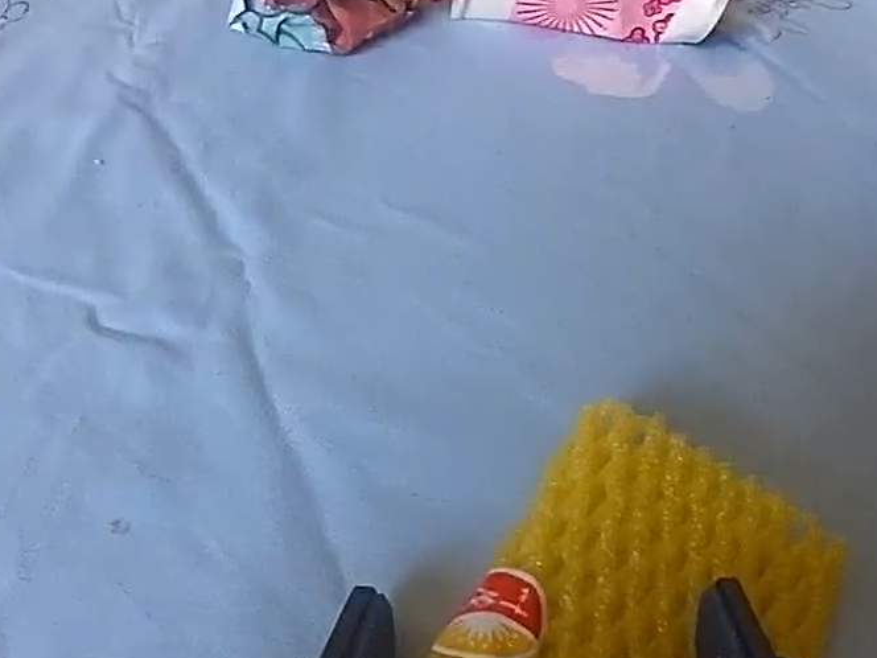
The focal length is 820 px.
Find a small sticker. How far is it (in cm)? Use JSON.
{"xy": [493, 619], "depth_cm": 11.1}
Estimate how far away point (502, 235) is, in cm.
18.9
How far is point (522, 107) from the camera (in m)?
0.22
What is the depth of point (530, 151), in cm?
21.1
